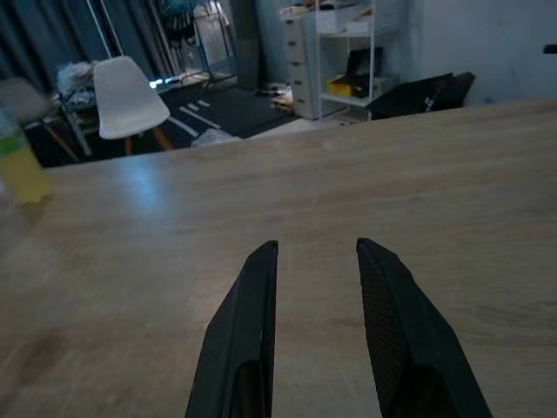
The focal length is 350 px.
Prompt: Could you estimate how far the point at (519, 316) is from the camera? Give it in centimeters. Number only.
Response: 20.3

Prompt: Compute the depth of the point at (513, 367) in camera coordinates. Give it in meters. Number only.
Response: 0.179

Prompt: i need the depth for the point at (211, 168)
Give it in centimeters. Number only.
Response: 46.9

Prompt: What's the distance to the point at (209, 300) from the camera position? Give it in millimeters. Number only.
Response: 263

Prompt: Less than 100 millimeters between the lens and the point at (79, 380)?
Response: No

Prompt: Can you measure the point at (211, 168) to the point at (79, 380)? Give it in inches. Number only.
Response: 11.6

